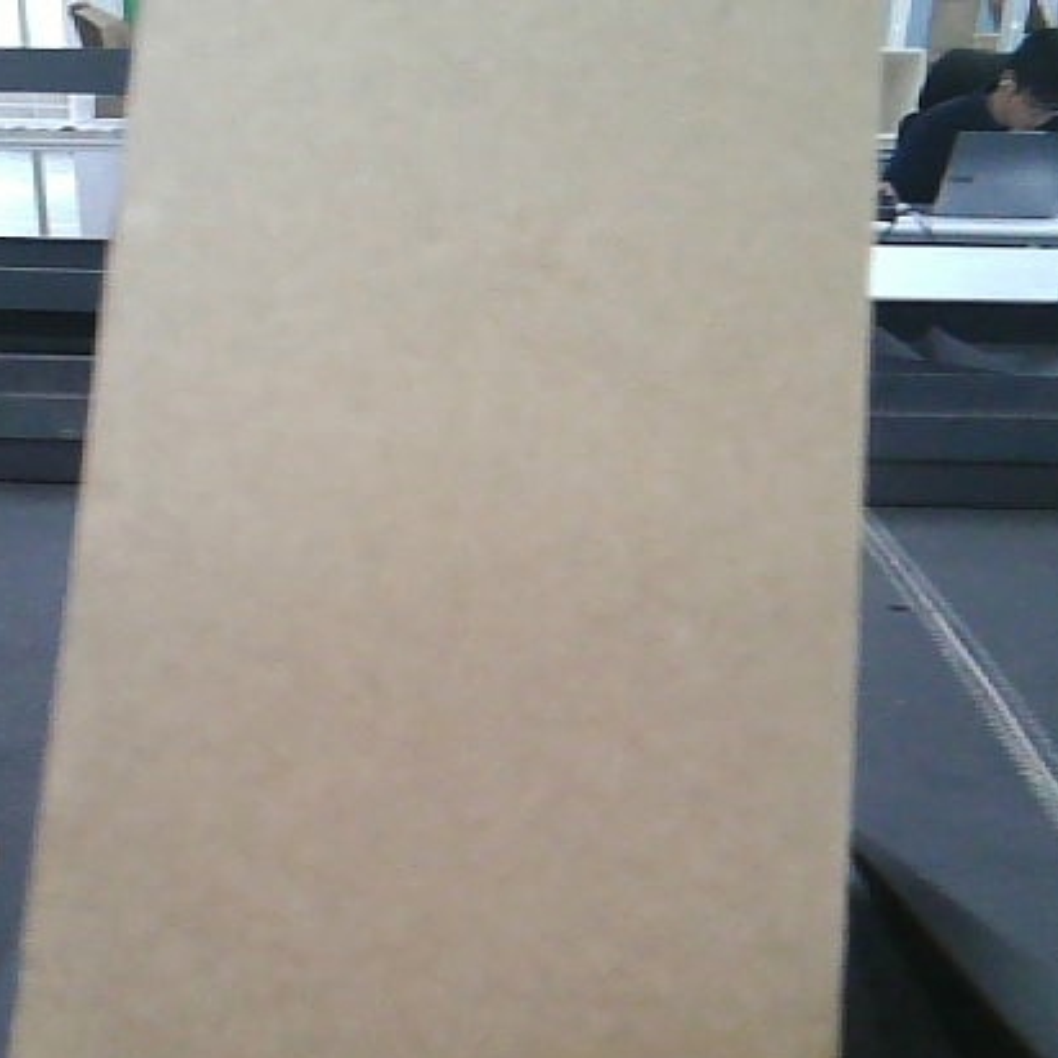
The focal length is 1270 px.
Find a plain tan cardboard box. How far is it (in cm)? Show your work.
Location: (438, 894)
Edges: (73, 603), (852, 634)
Apparent size = √((852 − 73)² + (634 − 603)²) = 780 px
Physical size ≈ 5.5 cm
Distance = focal length × physical size ÷ apparent size = 1270 × 5.5 ÷ 780 = 9.0 cm
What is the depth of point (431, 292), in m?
0.092
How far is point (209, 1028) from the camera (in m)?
0.088
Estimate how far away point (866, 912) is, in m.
0.098
